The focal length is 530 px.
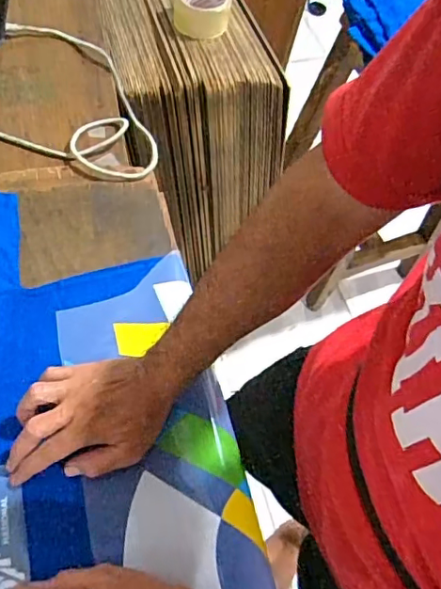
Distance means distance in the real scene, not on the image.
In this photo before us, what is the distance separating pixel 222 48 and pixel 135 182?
337mm

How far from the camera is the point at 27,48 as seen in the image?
762mm

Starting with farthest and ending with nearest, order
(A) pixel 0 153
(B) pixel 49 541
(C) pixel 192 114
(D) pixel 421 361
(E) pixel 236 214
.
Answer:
(E) pixel 236 214 → (C) pixel 192 114 → (A) pixel 0 153 → (B) pixel 49 541 → (D) pixel 421 361

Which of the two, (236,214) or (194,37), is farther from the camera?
(236,214)

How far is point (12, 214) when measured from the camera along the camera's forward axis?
0.634m

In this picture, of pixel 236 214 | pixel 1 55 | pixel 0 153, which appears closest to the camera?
pixel 0 153

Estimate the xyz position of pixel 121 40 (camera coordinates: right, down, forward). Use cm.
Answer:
(-16.5, -42.4, 83.8)

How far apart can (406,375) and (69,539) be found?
13.59 inches

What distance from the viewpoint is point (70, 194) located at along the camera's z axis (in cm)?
66.5

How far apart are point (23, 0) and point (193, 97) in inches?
12.20

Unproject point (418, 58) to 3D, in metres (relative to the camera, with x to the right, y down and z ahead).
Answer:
(0.114, -0.137, 0.310)

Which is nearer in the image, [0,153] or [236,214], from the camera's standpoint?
[0,153]

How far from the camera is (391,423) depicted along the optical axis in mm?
330

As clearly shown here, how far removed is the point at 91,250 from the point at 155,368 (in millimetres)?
193

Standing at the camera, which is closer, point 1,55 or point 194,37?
point 1,55

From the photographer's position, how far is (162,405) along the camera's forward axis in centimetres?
51.1

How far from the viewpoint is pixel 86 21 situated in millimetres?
807

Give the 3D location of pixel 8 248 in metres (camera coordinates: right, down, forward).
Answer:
(-0.253, -0.055, 0.609)

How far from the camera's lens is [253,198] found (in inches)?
42.37

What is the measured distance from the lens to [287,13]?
4.395ft

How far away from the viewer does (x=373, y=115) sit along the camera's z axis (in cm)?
34.0

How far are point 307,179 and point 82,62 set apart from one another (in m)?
0.545

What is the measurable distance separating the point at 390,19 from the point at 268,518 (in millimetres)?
1089
